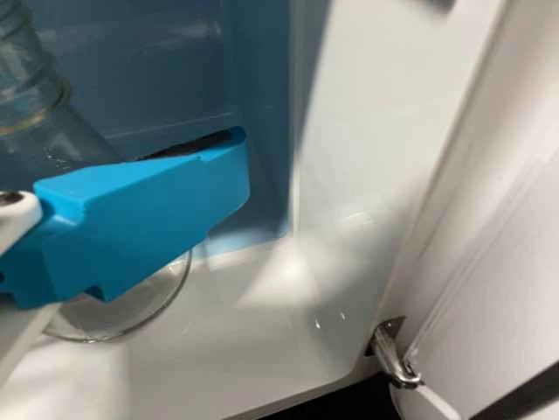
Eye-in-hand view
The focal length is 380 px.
**Question:** At which pixel can you see the small metal hinge, and how far away, in centimeters?
**Answer:** (395, 356), 15 cm

**Question:** Distance from camera to pixel (39, 388): does it exceed 39 cm? True or false?
**Answer:** False

